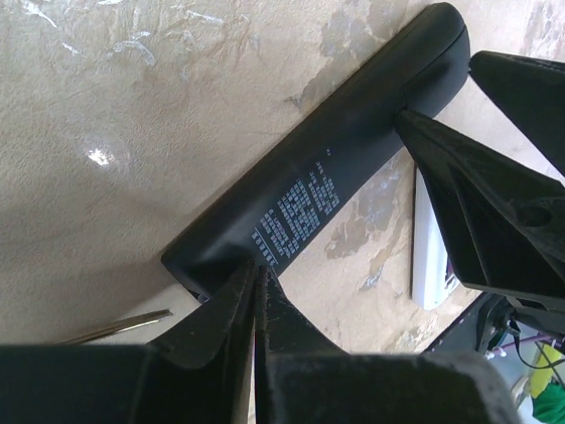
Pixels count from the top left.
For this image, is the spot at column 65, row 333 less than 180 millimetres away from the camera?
yes
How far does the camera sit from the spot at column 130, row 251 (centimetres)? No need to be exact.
I'd say 13 centimetres.
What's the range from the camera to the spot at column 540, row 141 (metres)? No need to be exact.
0.17 metres or so.
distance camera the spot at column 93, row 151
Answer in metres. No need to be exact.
That's 0.11 metres.
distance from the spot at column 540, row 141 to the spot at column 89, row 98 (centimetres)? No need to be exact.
It comes to 18 centimetres.
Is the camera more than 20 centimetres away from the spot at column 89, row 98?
no
